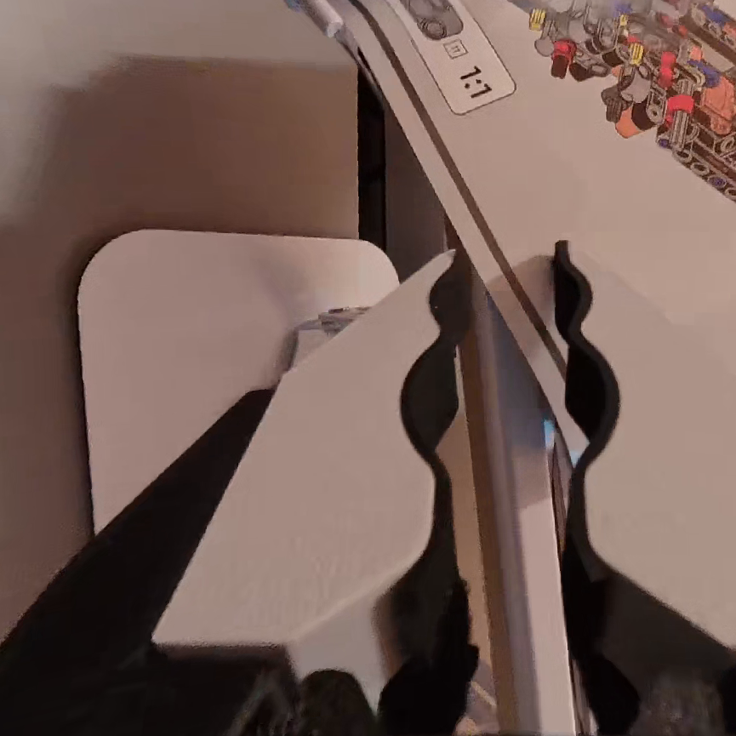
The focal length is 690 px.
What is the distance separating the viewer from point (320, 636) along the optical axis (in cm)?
6.8

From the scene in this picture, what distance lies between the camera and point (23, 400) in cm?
26.9

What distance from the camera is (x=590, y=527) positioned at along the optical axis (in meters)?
0.07

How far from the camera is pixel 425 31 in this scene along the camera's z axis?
0.17m

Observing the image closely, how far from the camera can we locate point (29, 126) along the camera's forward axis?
26.6cm

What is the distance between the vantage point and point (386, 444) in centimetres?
8.7

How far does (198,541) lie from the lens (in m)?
0.08

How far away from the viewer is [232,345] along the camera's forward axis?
0.32m
